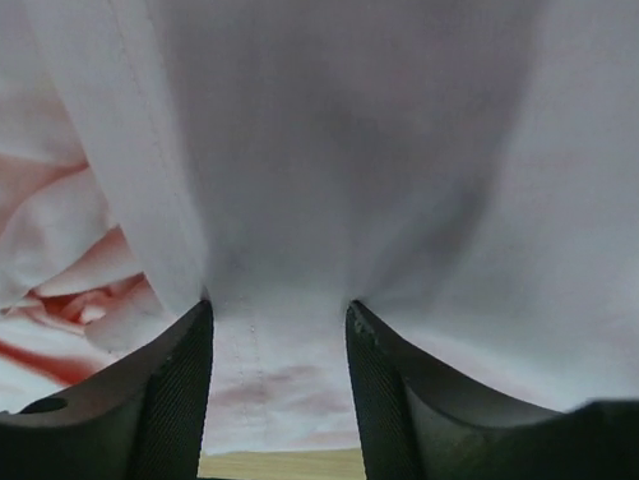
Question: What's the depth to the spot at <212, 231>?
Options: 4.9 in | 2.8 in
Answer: 4.9 in

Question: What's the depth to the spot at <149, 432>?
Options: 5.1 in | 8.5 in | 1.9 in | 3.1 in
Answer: 3.1 in

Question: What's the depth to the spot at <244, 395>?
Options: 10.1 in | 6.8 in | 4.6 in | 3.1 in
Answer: 6.8 in

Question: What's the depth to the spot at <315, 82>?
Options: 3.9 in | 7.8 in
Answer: 3.9 in

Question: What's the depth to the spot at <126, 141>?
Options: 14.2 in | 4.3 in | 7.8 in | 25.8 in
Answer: 4.3 in

